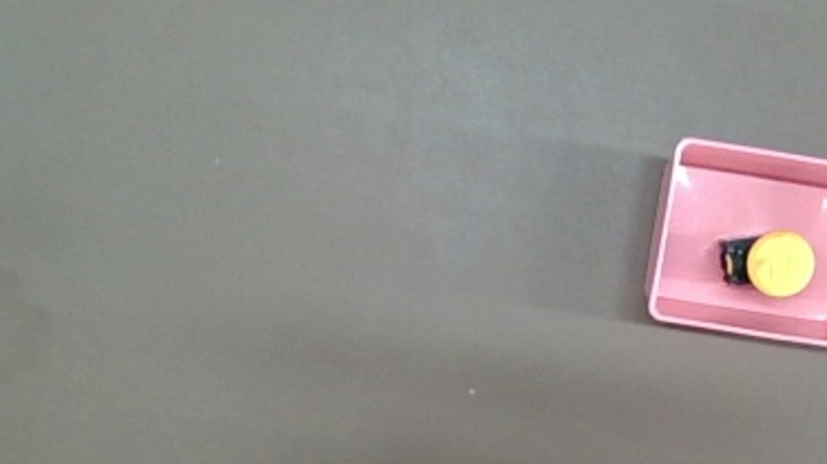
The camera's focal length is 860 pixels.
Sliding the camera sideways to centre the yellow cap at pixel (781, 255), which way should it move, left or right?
right
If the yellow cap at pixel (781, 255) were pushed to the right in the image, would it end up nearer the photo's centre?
no
